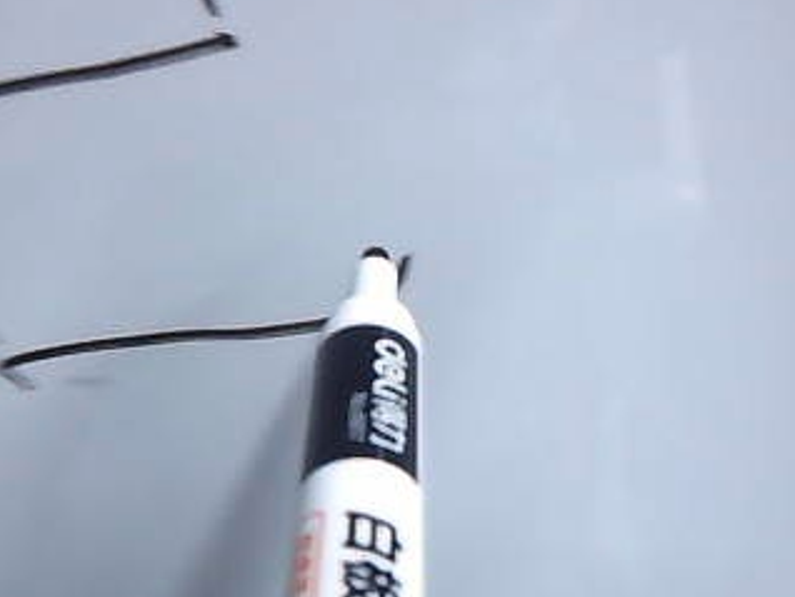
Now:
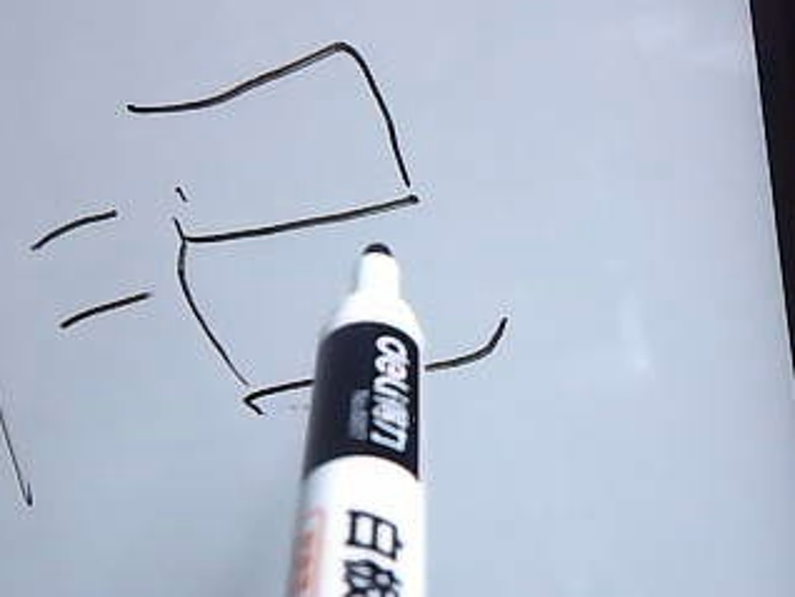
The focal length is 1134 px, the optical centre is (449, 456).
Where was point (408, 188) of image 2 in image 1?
[217, 22]
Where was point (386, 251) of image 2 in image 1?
[183, 131]
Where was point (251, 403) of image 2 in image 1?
[9, 371]
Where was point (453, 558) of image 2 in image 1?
hidden
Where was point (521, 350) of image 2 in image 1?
[437, 301]
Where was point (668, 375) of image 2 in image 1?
[689, 346]
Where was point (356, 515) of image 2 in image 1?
moved
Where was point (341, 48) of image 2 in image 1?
out of view
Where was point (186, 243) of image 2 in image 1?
out of view
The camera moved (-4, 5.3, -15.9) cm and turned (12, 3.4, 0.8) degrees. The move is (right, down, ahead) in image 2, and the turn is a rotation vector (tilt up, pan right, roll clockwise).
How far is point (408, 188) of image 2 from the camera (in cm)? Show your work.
Same point in image 1: (217, 22)
Lens distortion: small
Corrected for the turn = (217, 22) rotated by (-12, -3.4, -0.8) degrees = (156, 277)
Disparity in x = 156 - 408 = -252 px
Pixels from centre = 156 - 449 = -293 px
Depth = (focal length × move right - pixels from centre × move ahead) / disparity = (1134 × (-4) - (-293) × (-15.9)) / (-252) = (-4536 - 4658.7) / (-252) = -9194.7 / (-252) = 36.5 cm
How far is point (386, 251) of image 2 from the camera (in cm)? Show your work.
Same point in image 1: (183, 131)
Lens distortion: small
Corrected for the turn = (183, 131) rotated by (-12, -3.4, -0.8) degrees = (119, 378)
Disparity in x = 119 - 386 = -267 px
Pixels from centre = 119 - 449 = -330 px
Depth = (focal length × move right - pixels from centre × move ahead) / disparity = (1134 × (-4) - (-330) × (-15.9)) / (-267) = (-4536 - 5247) / (-267) = -9783 / (-267) = 36.6 cm
